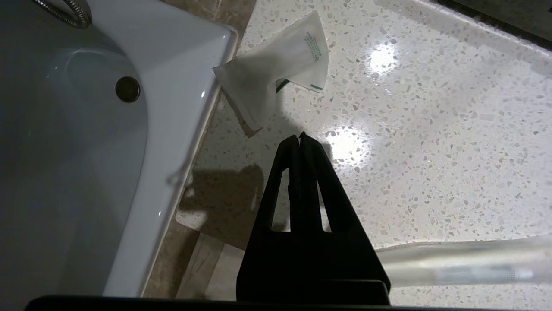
what depth is the toothbrush pack at [461, 263] at
Give it in centimetres.
approximately 23.3 centimetres

Is the surface at [94, 106] nearer to the camera than the sachet at [276, 82], or the other way round?
the sachet at [276, 82]

Estimate depth: the surface at [336, 14]. Give it in centimetres.
approximately 22.4 centimetres

distance the toothbrush pack at [461, 263] and the white fixture at [77, 150]
Give it in centimetres.
approximately 108.2 centimetres

delta depth the white fixture at [77, 150] vs the surface at [386, 218] (centimetres)?
approximately 69.3 centimetres

The surface at [537, 236] closer than 10 centimetres to the lens? Return a boolean.
false

